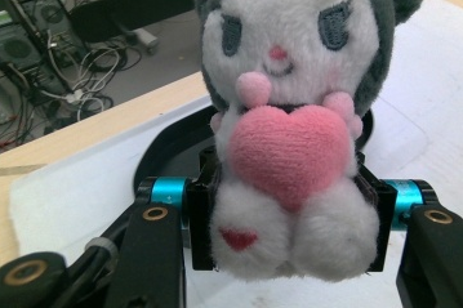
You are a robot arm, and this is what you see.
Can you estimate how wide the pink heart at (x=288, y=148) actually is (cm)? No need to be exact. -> 2 cm.
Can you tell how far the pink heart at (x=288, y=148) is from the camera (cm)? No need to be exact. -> 5 cm.
